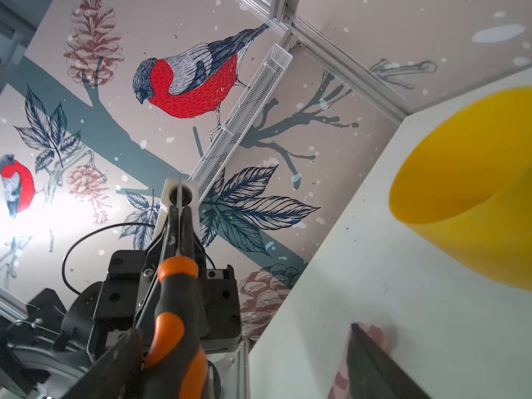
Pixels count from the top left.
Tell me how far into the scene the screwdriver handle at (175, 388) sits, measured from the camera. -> approximately 8.0 centimeters
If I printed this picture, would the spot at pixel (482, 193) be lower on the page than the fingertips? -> no
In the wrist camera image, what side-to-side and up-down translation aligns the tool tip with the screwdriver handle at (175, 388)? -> left by 2.2 centimeters, down by 0.0 centimeters
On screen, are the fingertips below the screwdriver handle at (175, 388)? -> no
